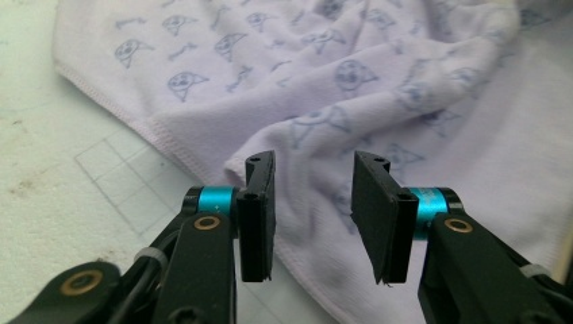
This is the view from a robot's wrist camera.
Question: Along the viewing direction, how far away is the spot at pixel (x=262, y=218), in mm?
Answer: It's 77 mm away.

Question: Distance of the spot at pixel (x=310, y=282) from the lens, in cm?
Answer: Roughly 14.0 cm.

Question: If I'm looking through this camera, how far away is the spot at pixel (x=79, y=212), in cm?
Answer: Roughly 15.8 cm.

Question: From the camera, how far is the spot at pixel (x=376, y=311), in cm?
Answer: The depth is 13.5 cm.

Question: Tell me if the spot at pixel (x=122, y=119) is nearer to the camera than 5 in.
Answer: no

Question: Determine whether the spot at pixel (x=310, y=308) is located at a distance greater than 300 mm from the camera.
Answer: no

